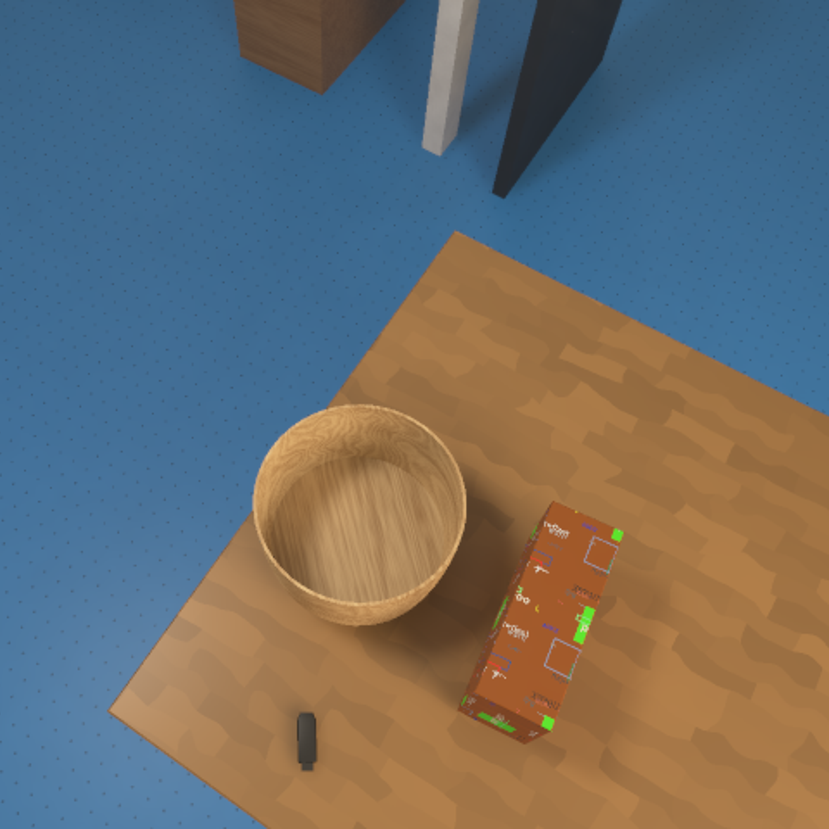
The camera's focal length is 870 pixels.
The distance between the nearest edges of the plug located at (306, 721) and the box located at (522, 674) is 0.126 metres.
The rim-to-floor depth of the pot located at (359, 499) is 0.101 metres.
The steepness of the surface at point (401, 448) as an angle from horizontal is 86 degrees.
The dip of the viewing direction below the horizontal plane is 64 degrees.
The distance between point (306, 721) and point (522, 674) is 0.201 metres.
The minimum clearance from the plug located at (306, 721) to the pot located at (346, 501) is 0.081 metres.
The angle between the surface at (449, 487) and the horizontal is 88 degrees.
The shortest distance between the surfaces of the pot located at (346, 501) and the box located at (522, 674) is 0.057 metres.
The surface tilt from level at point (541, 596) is 0 degrees.
